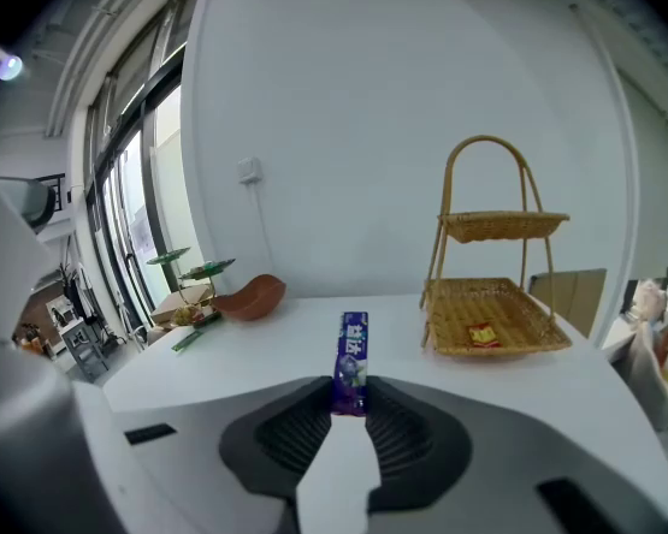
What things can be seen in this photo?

Gripper, purple packet, wicker basket, brown bowl, green tiered stand, white table, windows

Guess how far the two-tier wicker basket near (494,313) is from the lens. Give it in centimetres. Roughly is fine. Digits only.

28

Distance between pixel (258,377) and the two-tier wicker basket near (494,313) please
Give it in centimetres. Roughly is fine. Digits only.

49

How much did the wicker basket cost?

Can't tell from the photo

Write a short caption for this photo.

Gripper holding a purple packet near a wicker stand

closer one? pixel (223,289) / pixel (352,195)

pixel (352,195)

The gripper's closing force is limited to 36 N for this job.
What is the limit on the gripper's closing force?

36 N

